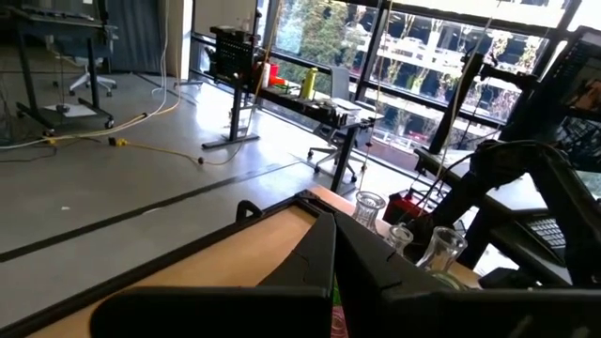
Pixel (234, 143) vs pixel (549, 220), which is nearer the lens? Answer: pixel (549, 220)
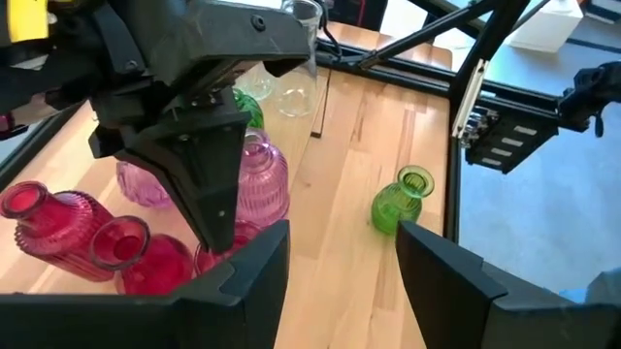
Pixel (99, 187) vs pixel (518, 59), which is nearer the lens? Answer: pixel (99, 187)
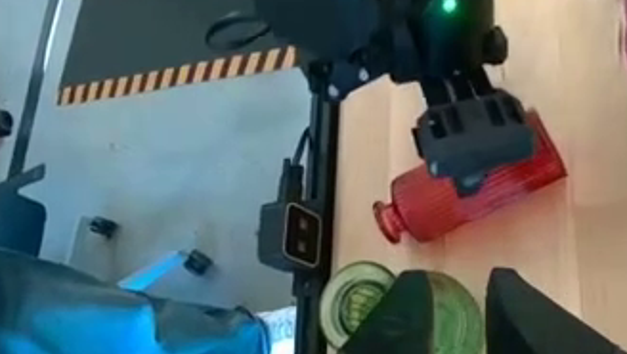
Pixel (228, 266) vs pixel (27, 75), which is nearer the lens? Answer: pixel (228, 266)
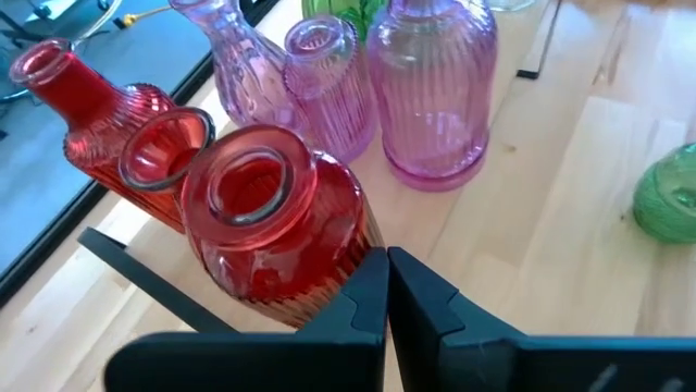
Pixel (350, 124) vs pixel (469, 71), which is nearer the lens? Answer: pixel (469, 71)
